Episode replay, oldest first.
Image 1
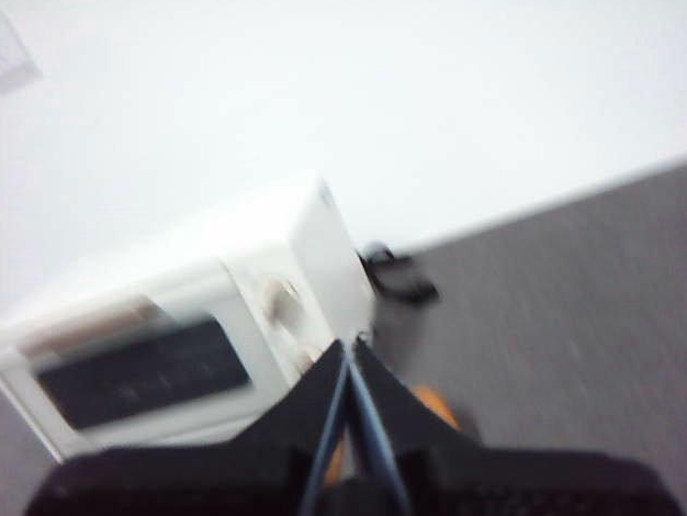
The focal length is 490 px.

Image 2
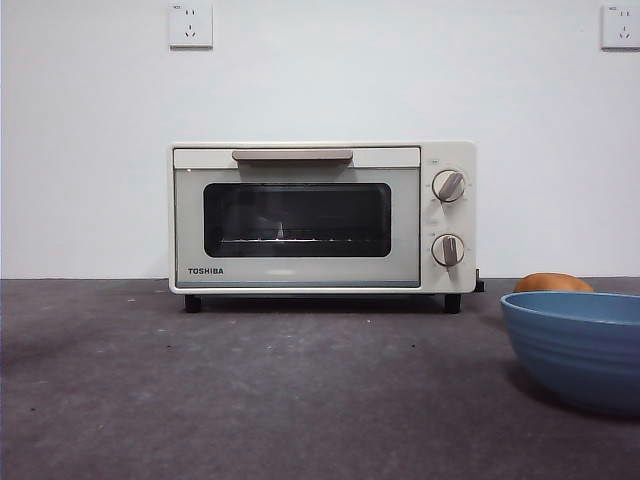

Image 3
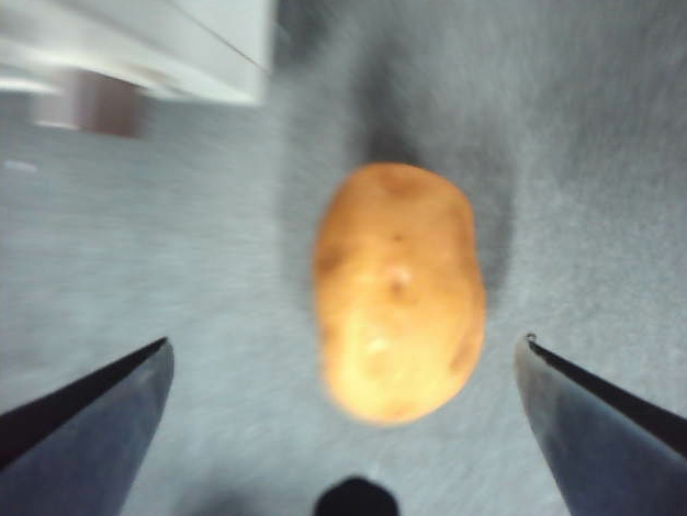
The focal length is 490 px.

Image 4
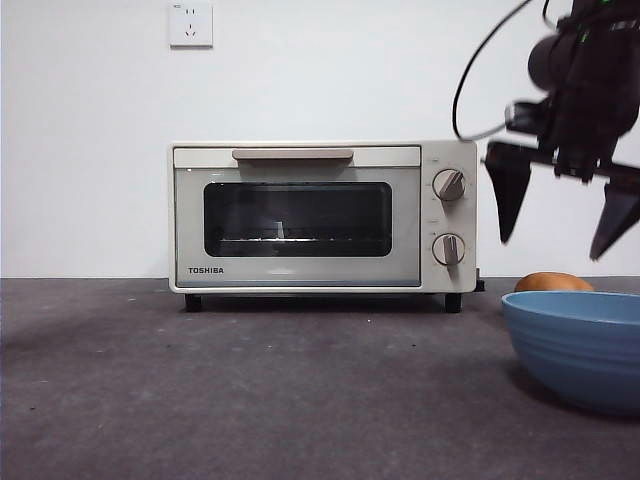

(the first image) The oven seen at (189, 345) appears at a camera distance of 48.3 cm.
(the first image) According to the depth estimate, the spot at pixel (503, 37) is 67.3 cm from the camera.
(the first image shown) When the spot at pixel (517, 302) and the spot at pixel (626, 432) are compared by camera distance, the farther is the spot at pixel (517, 302).
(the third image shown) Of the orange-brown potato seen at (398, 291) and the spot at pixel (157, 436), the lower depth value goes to the orange-brown potato seen at (398, 291).
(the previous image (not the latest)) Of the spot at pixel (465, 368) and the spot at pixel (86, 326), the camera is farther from the spot at pixel (86, 326).
